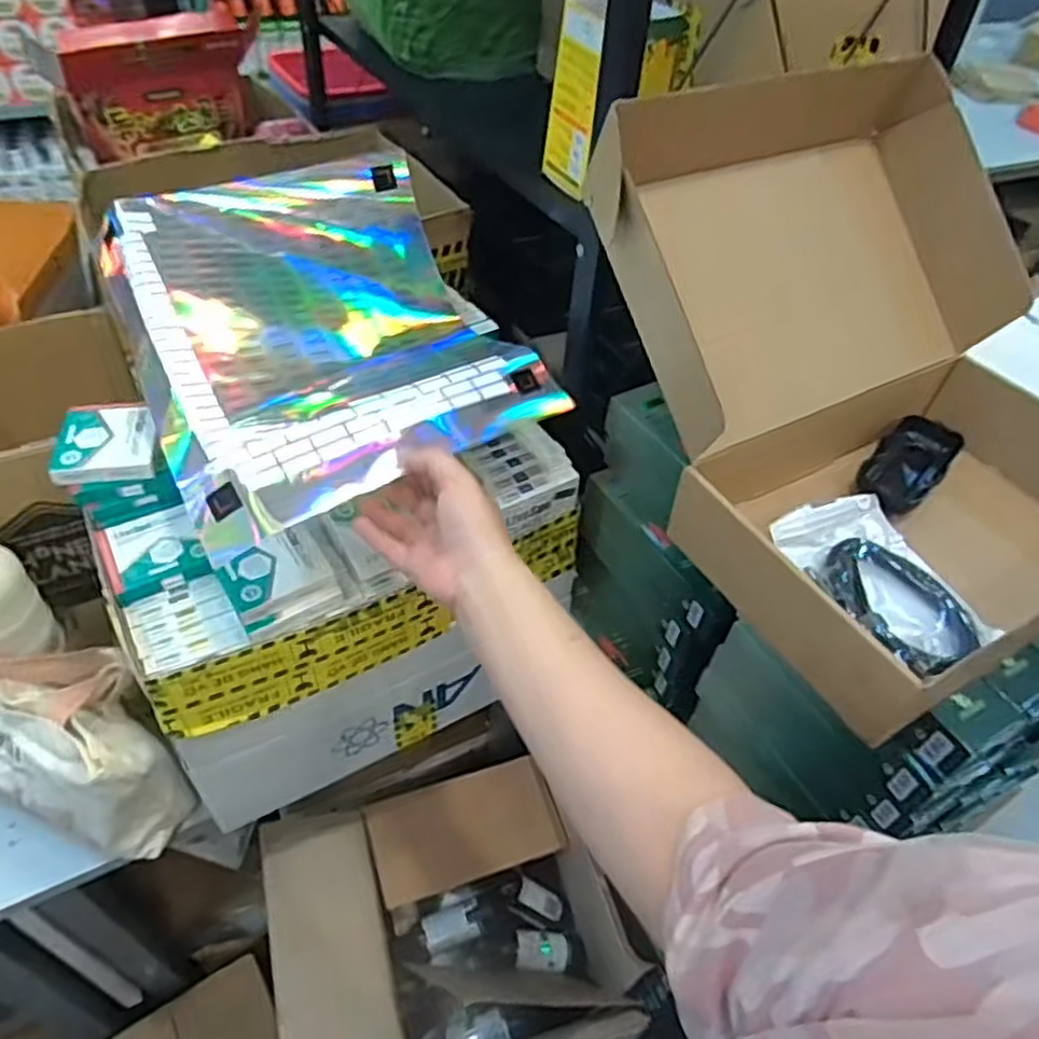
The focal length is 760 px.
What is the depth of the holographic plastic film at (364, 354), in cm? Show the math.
Edges: (183, 502), (533, 350)
Actual size ≈ 31.5 cm
Size in pixels = √((533 − 183)² + (502 − 350)²) = 382 px
Distance from the camera = focal length × actual size ÷ size in pixels = 760 × 31.5 ÷ 382 = 62.7 cm
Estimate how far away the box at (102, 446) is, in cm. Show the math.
Edges: (52, 445), (156, 445)
Actual size ≈ 9.1 cm
Size in pixels = 156 − 52 = 104 px
Distance from the camera = focal length × actual size ÷ size in pixels = 760 × 9.1 ÷ 104 = 66.5 cm
